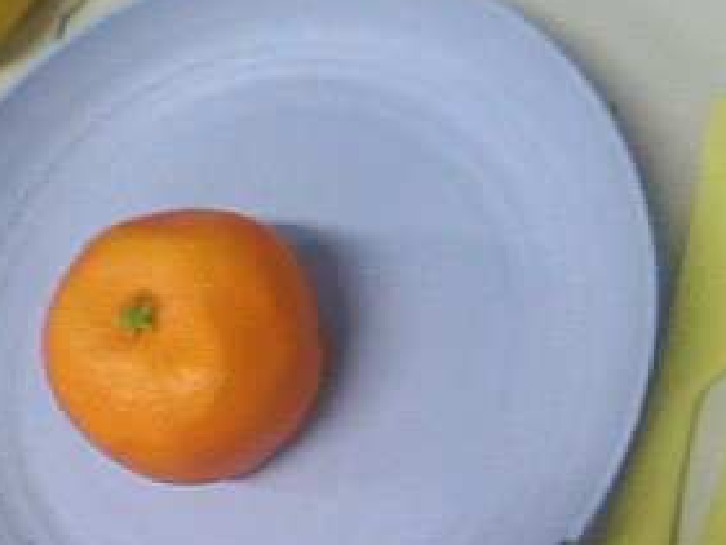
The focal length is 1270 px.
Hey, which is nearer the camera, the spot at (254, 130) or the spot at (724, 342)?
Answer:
the spot at (724, 342)
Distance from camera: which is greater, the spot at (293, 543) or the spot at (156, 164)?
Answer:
the spot at (156, 164)
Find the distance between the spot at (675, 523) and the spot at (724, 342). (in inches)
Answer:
1.9 inches
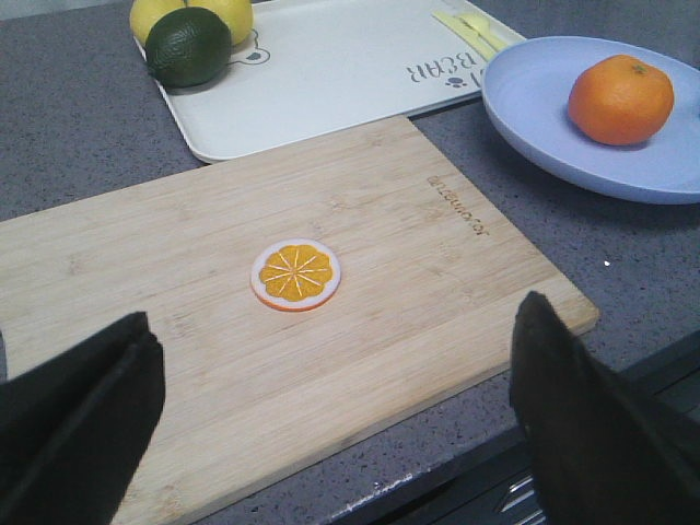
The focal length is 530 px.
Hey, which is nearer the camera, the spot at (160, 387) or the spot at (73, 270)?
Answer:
the spot at (160, 387)
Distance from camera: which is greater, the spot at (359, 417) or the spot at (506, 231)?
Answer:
the spot at (506, 231)
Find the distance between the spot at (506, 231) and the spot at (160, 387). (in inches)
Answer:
12.1 inches
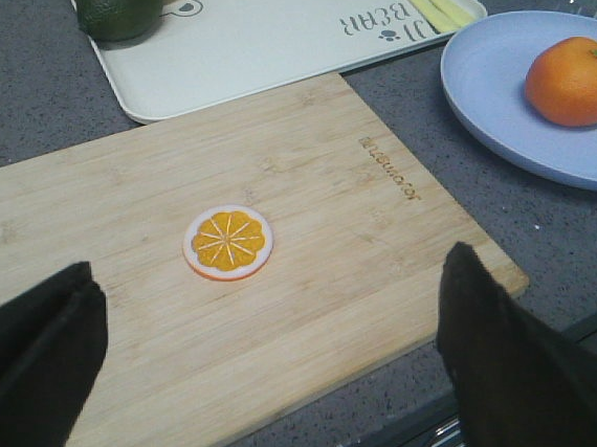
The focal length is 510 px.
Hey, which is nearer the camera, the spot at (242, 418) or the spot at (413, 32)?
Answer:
the spot at (242, 418)
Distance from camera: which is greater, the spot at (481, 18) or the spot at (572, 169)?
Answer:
the spot at (481, 18)
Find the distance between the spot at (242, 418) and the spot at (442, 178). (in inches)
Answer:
8.9 inches
